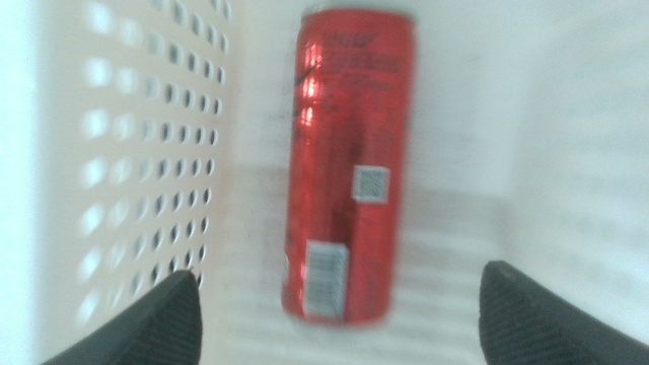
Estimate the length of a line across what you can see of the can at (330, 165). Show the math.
True size ≈ 5.1 cm
Endpoints: (290, 163), (402, 171)
Size in the image = √((402 - 290)² + (171 - 163)²) = 112 px
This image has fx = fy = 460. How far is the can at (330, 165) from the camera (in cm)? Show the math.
Depth = focal length × true size / size in the image = 460 × 5.1 / 112 = 20.9 cm
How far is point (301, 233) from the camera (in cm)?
20.8
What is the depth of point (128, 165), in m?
0.169
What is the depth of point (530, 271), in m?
0.245
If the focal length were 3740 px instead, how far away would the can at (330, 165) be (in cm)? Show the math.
Depth = focal length × true size / size in the image = 3740 × 5.1 / 112 = 170.3 cm
